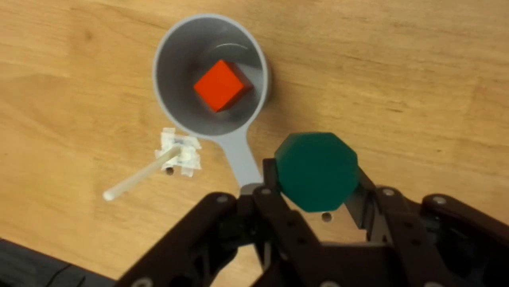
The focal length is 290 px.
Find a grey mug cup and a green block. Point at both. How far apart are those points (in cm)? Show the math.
Grey mug cup: at (207, 38), depth ≈ 23.9 cm
Green block: at (315, 158), depth ≈ 14.7 cm
Difference in the image plane ≈ 11.7 cm
Depth difference = 23.9 - 14.7 = 9.2 cm
Straight-line distance = sqrt(difference in the image plane^2 + depth difference^2) = sqrt(11.7^2 + 9.2^2) = 14.9 cm
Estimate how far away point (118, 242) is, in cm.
32.9
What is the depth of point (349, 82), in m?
0.241
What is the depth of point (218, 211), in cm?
11.0
